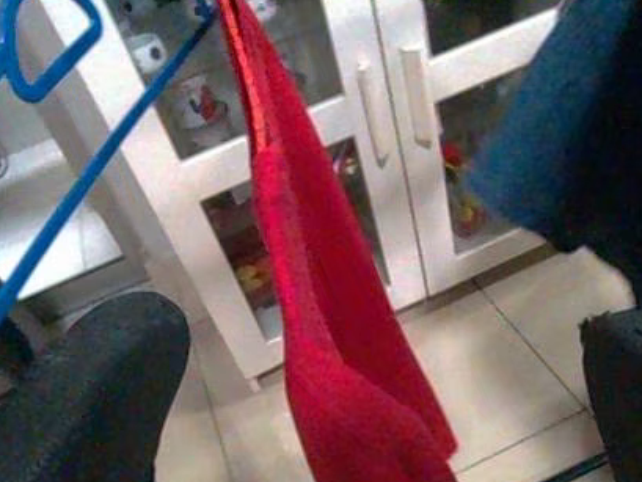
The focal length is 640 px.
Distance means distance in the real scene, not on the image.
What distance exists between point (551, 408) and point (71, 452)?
968mm

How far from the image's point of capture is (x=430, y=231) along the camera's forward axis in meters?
1.031

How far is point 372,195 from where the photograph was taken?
95.7 centimetres

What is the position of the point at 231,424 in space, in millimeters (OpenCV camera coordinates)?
(-149, 306, 1045)

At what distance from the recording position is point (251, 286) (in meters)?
1.016

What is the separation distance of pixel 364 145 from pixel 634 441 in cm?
83.6

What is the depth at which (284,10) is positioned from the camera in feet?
2.850

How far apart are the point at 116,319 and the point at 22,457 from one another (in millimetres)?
26

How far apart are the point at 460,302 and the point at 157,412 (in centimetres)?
105.4

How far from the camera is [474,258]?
3.595 feet

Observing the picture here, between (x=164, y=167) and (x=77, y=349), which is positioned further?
(x=164, y=167)

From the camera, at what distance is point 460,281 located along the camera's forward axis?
1120mm

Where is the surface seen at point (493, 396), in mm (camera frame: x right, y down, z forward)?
(265, 239, 965)

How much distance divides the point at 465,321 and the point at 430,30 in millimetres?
472

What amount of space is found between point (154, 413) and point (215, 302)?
0.922 meters

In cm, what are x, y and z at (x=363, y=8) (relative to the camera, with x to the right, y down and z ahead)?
(5.1, -28.2, 79.3)

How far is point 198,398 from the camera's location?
110.1 centimetres

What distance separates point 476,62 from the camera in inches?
35.77

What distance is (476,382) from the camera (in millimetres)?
991

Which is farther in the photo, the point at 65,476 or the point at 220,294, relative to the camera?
the point at 220,294

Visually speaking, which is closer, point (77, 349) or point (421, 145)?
point (77, 349)
